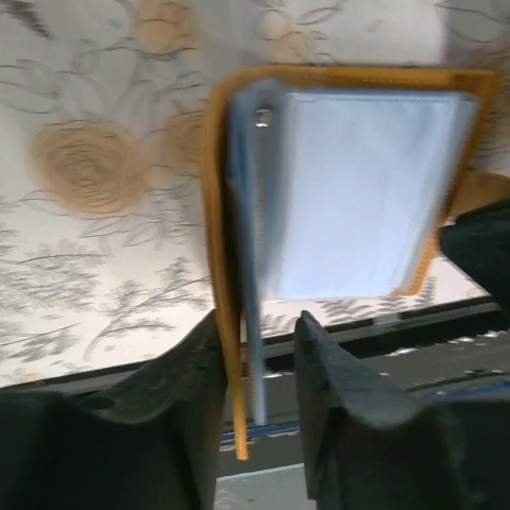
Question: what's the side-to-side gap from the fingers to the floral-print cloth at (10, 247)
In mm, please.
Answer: My estimate is 100 mm to the left.

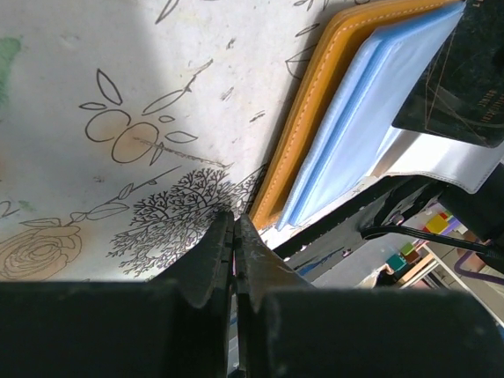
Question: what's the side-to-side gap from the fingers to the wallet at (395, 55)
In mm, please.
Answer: My estimate is 49 mm to the right.

